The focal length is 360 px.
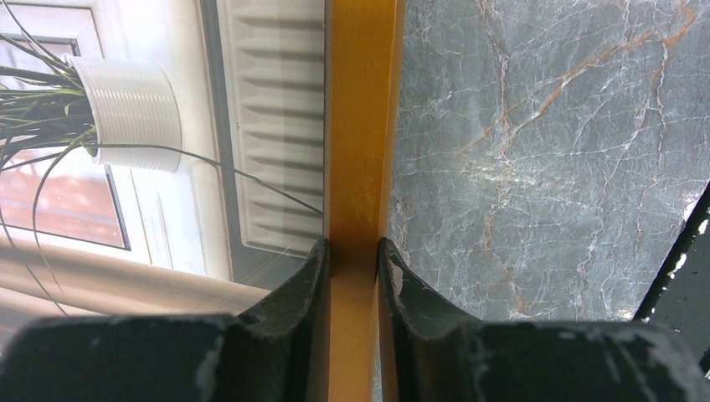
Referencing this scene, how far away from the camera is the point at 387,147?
0.121 metres

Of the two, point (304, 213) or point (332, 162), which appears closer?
point (332, 162)

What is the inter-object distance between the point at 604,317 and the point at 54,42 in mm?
330

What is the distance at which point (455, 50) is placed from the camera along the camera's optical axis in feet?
0.529

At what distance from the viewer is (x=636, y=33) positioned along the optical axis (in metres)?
0.149

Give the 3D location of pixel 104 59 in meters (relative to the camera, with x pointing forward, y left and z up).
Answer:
(0.179, 0.128, 0.071)

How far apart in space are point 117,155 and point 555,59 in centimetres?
22.8

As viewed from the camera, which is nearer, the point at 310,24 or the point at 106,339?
the point at 106,339

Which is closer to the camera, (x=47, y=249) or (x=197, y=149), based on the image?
(x=197, y=149)

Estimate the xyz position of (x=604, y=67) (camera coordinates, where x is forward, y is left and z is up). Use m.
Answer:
(0.156, -0.106, 0.058)

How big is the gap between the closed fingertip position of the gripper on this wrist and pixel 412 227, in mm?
60

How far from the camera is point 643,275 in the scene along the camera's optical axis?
0.193m

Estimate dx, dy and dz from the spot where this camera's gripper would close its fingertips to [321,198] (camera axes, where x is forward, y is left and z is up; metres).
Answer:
(0.046, 0.019, 0.020)

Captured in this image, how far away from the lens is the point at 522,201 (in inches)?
7.31

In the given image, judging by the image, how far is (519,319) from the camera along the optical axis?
216 mm

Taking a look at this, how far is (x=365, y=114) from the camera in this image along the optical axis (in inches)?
4.54

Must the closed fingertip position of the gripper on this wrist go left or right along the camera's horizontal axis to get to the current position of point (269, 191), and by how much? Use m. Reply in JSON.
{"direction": "left", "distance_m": 0.048}

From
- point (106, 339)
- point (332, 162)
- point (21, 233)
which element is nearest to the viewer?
point (106, 339)

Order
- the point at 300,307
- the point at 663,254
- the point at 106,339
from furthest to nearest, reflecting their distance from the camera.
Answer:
the point at 663,254 > the point at 300,307 > the point at 106,339

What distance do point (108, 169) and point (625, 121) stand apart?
269mm

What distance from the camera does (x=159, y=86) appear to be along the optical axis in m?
0.181

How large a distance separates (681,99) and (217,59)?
0.689 feet

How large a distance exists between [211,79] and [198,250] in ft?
0.339

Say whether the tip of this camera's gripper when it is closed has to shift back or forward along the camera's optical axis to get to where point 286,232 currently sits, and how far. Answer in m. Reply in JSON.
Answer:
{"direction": "forward", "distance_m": 0.058}

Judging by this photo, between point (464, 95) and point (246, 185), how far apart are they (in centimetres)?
12.1

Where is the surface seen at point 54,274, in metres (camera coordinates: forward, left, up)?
(0.247, 0.211, -0.050)

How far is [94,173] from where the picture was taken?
0.208 meters
